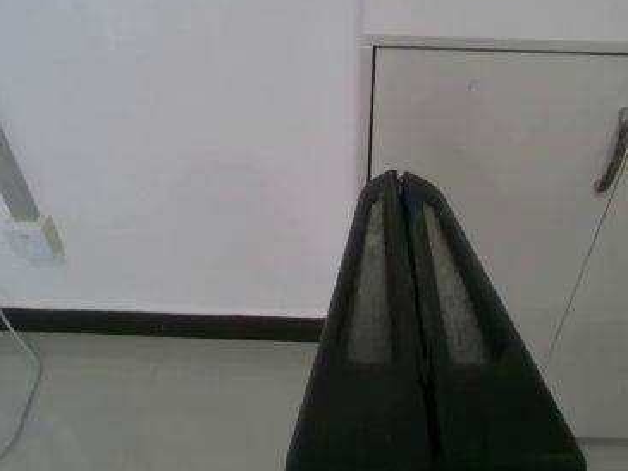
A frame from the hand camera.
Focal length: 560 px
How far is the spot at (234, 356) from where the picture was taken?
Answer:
42.8 in.
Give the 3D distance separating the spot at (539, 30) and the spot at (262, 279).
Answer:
27.0 in.
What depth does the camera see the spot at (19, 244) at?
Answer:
37.9 in.
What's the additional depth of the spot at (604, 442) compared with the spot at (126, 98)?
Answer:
5.1 in.
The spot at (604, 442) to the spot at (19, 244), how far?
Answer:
40.1 in.
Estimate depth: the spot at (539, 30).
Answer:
16.9 in.
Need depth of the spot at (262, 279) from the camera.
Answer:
39.9 in.
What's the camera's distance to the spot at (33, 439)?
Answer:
39.1 in.
